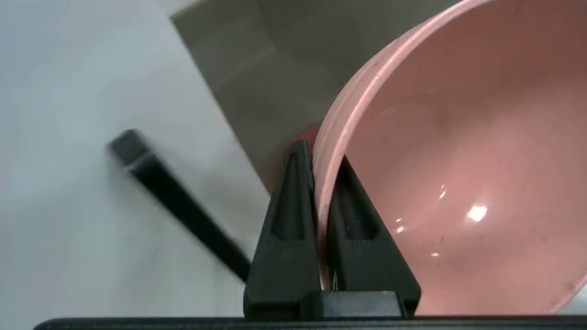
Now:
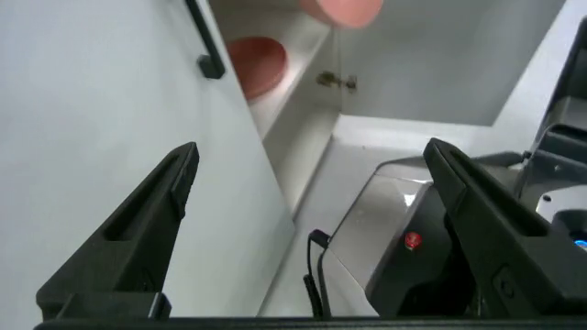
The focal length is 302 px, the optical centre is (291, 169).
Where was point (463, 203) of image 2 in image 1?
on the gripper
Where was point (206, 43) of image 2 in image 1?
[216, 251]
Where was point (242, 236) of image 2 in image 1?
out of view
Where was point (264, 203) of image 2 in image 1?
out of view
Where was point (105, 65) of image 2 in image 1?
out of view
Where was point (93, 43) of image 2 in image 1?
out of view
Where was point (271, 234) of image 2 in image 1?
out of view
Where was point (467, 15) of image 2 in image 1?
out of view
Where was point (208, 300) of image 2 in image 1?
out of view
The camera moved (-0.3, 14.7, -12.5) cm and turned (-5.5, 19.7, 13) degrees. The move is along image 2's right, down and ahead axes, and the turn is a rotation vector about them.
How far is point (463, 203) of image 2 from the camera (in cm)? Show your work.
Match in image 1: it moves with the camera, so can't triangulate
Depth by eye ≈ 10.5 cm
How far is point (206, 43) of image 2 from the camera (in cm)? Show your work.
Match in image 1: (216, 251)
Lens distortion: small
Corrected for the turn = (216, 251) rotated by (5.5, -19.7, -13) degrees = (116, 259)
Disparity in y = 259 − 43 = 216 px
Pixels from centre = 259 − 169 = 90 px
Depth = (focal length × move down − pixels from centre × move ahead) / disparity = (302 × 14.7 − 90 × (-12.5)) / 216 = (4439.4 − (-1125)) / 216 = 5564.4 / 216 = 25.8 cm
